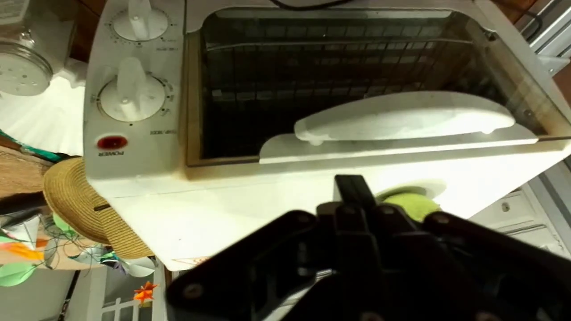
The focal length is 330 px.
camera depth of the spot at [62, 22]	27 centimetres
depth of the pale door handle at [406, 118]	21 centimetres
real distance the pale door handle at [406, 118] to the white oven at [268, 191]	10 centimetres
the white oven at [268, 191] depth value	23 centimetres
